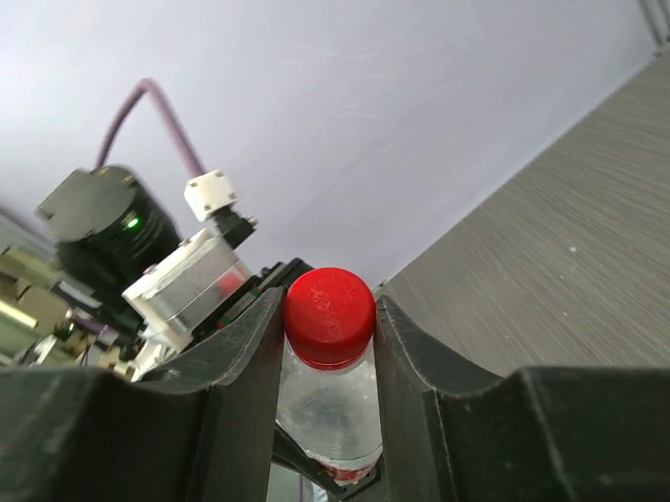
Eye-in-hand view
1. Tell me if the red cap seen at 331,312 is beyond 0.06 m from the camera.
yes
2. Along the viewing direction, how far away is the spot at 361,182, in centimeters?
75.2 cm or so.
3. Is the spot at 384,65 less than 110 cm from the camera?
yes
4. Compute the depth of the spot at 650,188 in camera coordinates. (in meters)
I'd say 0.497 m.
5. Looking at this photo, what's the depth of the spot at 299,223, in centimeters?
Looks like 77.7 cm.
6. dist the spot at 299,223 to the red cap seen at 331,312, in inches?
Around 25.6 in, point to point.
